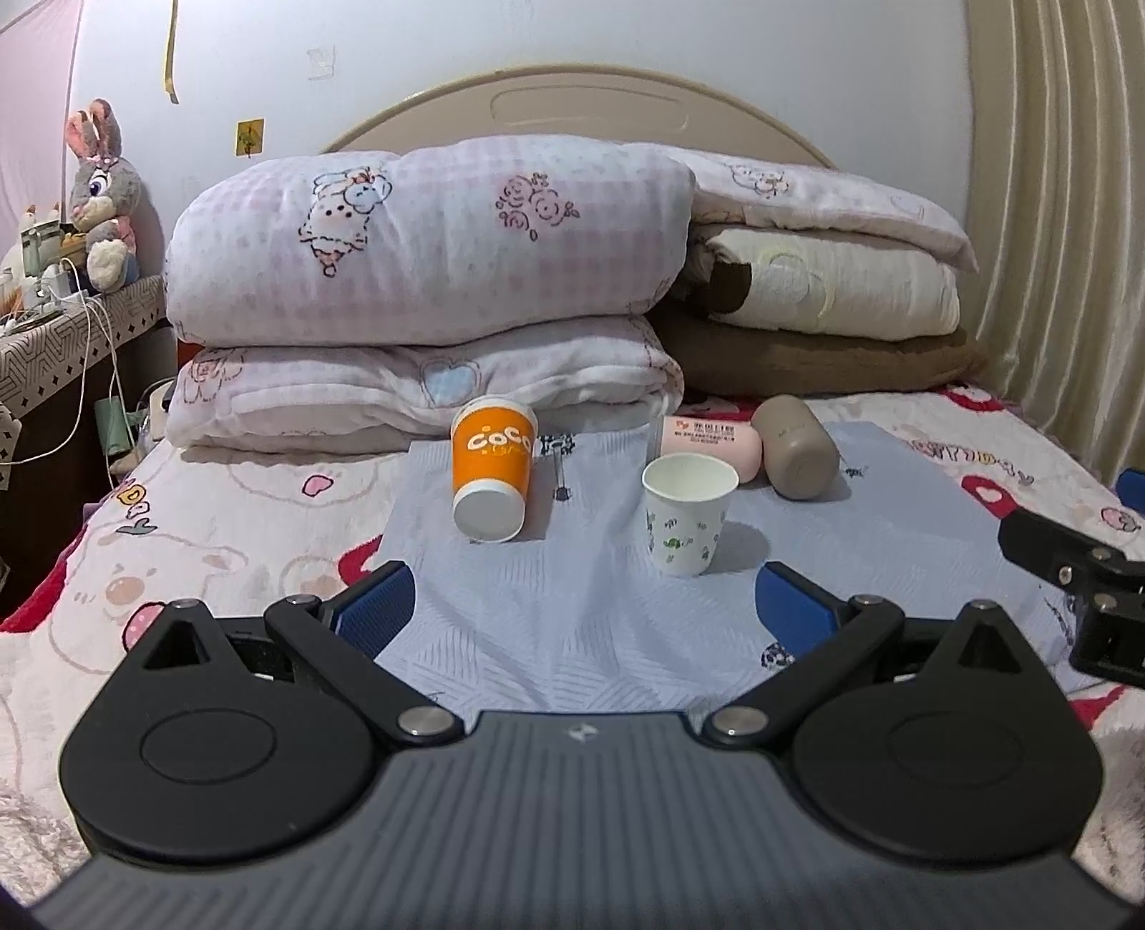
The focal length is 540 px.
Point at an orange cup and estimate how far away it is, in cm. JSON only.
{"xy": [494, 431], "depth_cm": 47.6}
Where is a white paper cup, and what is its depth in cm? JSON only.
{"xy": [685, 482], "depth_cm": 41.0}
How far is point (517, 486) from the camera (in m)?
0.436
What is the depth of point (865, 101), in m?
0.977
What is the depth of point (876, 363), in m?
0.751
